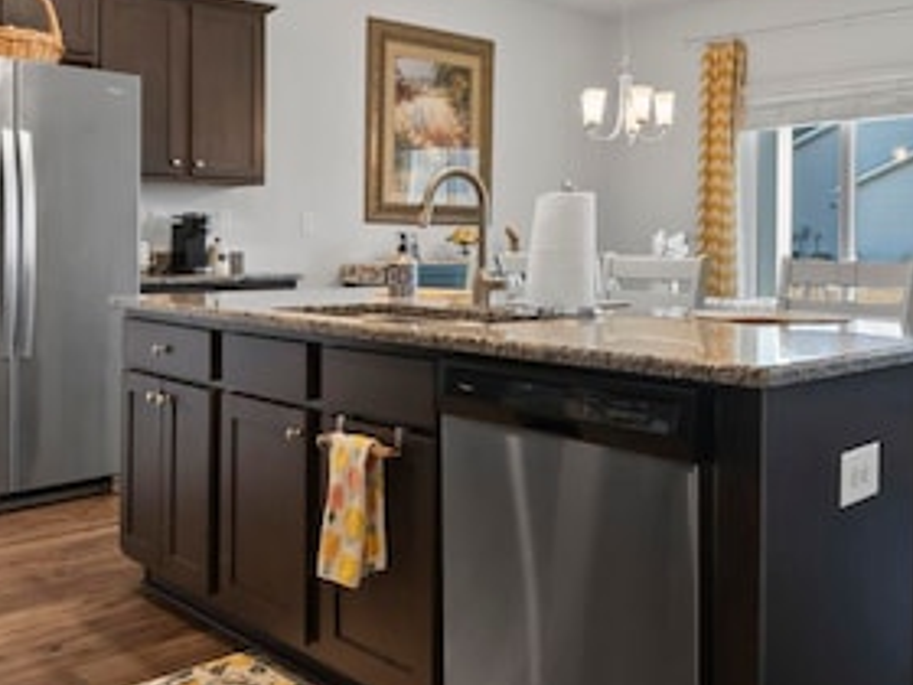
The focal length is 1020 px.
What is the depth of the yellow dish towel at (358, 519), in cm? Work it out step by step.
Endpoints: (357, 432), (351, 589)
Physical size ≈ 32.4 cm
Size in pixels = √((357 − 351)² + (589 − 432)²) = 157 px
Depth = focal length × physical size / size in pixels = 1020 × 32.4 / 157 = 210.5 cm
